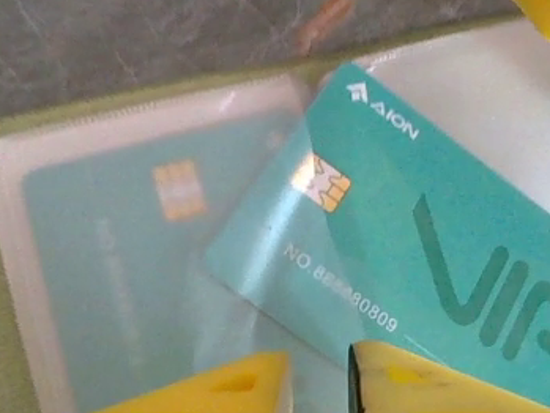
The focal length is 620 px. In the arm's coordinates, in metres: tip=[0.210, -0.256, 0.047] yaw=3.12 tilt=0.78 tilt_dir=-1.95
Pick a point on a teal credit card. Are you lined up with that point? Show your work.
Teal credit card: at (374, 232)
Spot straight below the gripper: (265, 363)
Offset right in the image ≈ 0.020 m
Offset up in the image ≈ 0.026 m
Image right, in the arm's axes = (cos(yaw), sin(yaw)) = (cos(3.12), sin(3.12)) = (-1.000, 0.022)
Image up, in the arm's axes = (-sin(yaw), cos(yaw)) = (-0.022, -1.000)
Move = offset right · image right + offset up · image up = 0.020 · (-1.000, 0.022) + 0.026 · (-0.022, -1.000) = (-0.021, -0.026) m
New position = tip + move = (0.210, -0.256) + (-0.021, -0.026) = (0.189, -0.282) m
Length of the move = √((-0.021)² + (-0.026)²) = 0.033 m
Lined up (within 0.02 m)? 0.033 ≥ 0.02, so no
